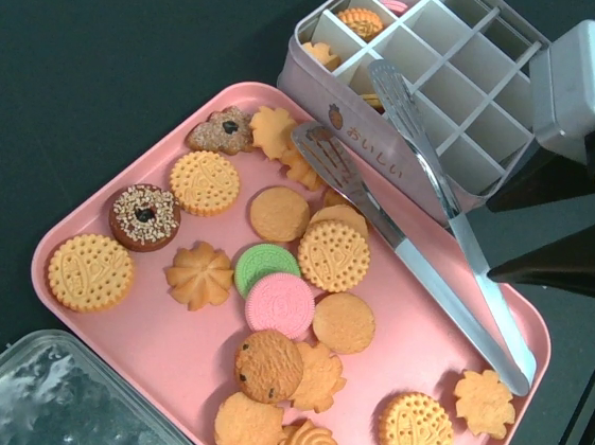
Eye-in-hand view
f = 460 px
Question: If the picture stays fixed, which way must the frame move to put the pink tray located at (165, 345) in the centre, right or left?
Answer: left

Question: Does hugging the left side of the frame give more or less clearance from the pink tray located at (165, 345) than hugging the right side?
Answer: less

